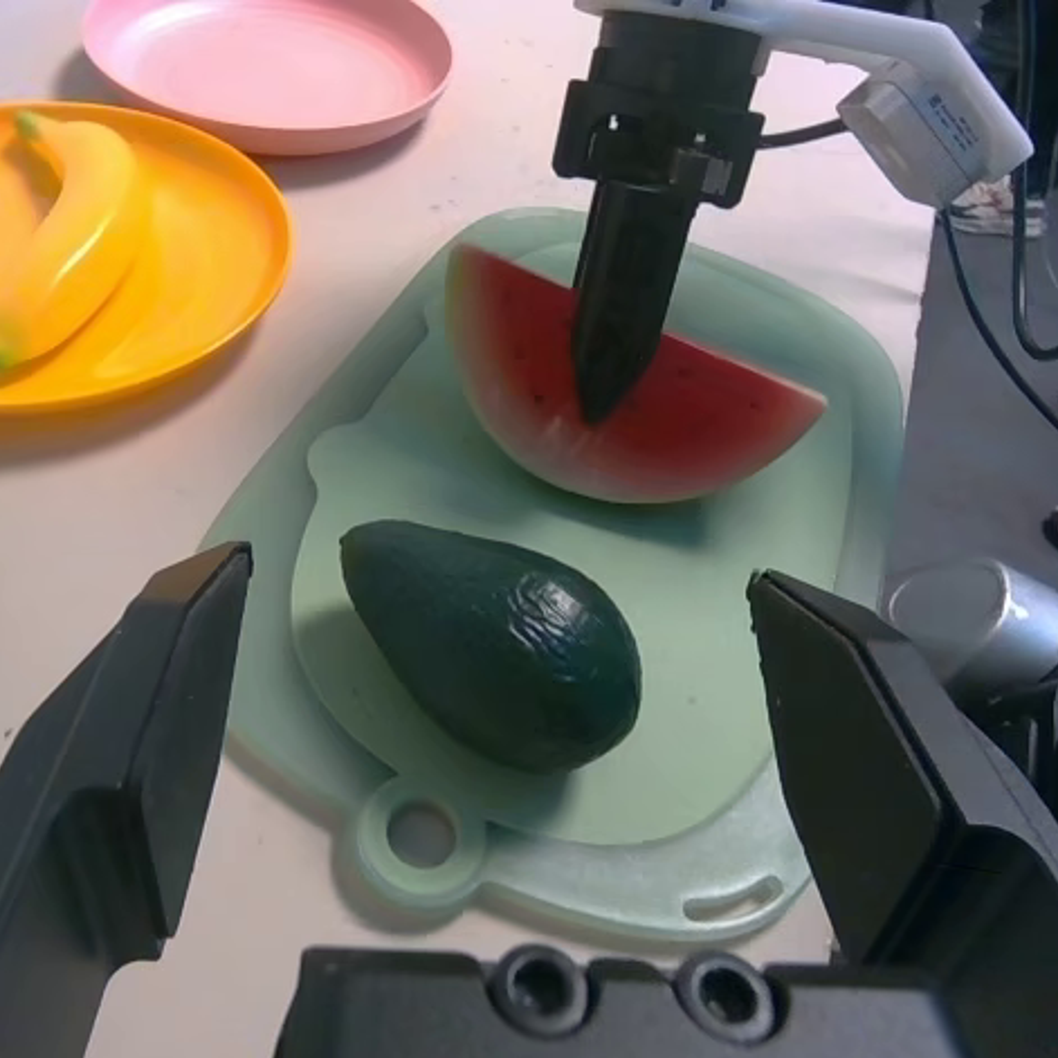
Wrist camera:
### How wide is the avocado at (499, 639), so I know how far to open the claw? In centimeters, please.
about 5.2 cm

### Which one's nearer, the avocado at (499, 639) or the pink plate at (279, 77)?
the avocado

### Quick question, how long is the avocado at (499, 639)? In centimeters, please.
about 7.9 cm

